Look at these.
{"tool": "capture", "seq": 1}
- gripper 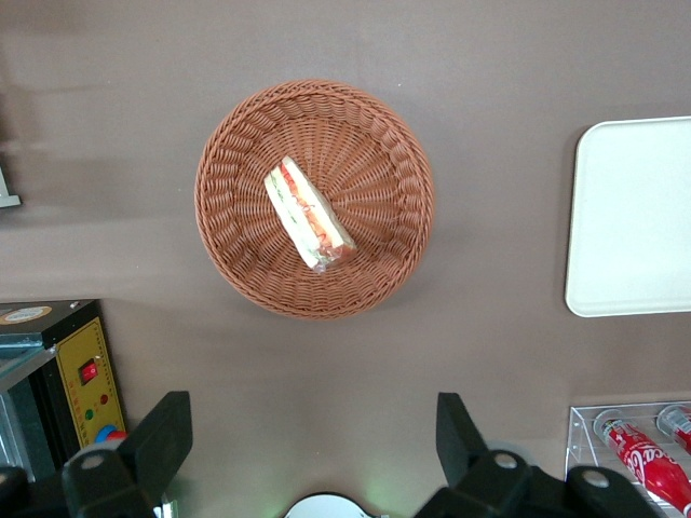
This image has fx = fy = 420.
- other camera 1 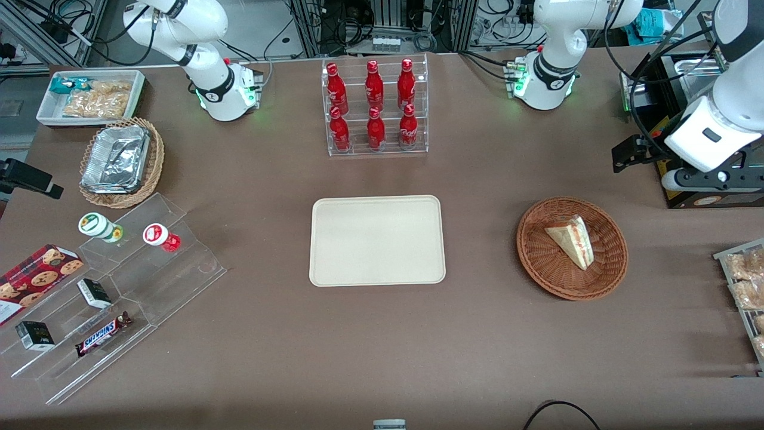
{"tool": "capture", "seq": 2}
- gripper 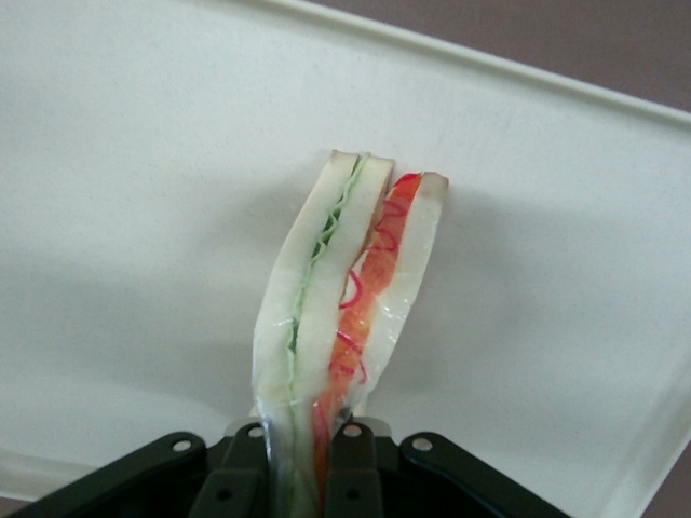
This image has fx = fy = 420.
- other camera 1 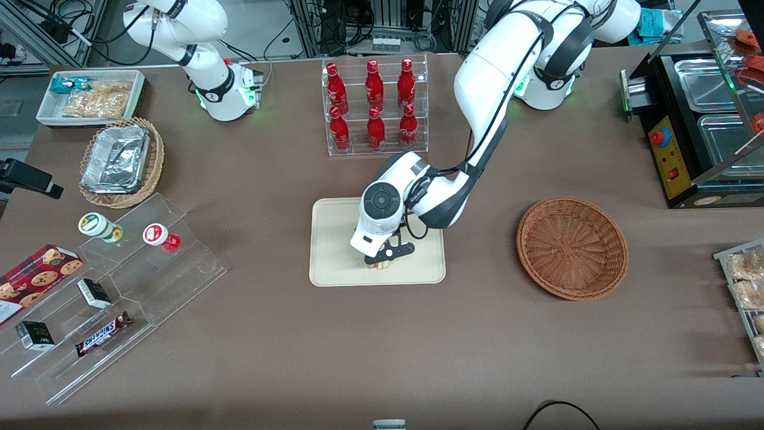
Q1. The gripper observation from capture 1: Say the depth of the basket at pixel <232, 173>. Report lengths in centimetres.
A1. 53.9 cm

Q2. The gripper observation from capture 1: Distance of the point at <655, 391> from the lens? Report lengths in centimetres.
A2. 63.6 cm

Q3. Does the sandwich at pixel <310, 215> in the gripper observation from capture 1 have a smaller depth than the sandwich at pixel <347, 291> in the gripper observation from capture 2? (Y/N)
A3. N

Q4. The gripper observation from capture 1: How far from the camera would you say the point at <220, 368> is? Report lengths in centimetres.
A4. 63.6 cm

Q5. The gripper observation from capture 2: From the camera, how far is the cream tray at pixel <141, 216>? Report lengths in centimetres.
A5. 18.8 cm

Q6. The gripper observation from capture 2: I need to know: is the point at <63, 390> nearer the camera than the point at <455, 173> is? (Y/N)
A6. N

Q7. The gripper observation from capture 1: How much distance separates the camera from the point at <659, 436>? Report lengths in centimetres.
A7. 65.2 cm

